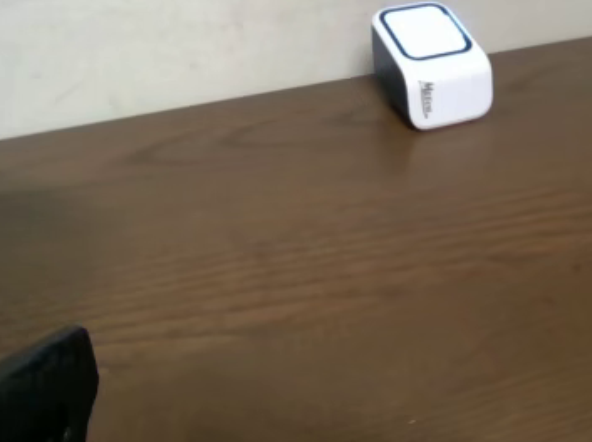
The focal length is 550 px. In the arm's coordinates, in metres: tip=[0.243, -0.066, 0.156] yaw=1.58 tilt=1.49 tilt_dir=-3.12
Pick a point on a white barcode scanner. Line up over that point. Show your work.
White barcode scanner: at (430, 62)
Going straight down, the gripper lands: below the picture
Error right in the picture ≈ 0.061 m
Error up in the picture ≈ 0.411 m
Picture right, in the arm's axes = (cos(yaw), sin(yaw)) = (cos(1.58), sin(1.58)) = (-0.009, 1.000)
Picture up, in the arm's axes = (-sin(yaw), cos(yaw)) = (-1.000, -0.009)
Move = error right · picture right + error up · picture up = 0.061 · (-0.009, 1.000) + 0.411 · (-1.000, -0.009) = (-0.412, 0.057) m
New position = tip + move = (0.243, -0.066) + (-0.412, 0.057) = (-0.169, -0.009) m
Distance to move = √((-0.412)² + 0.057²) = 0.416 m
Lined up before moving (within 0.02 m)? 0.416 ≥ 0.02, so no
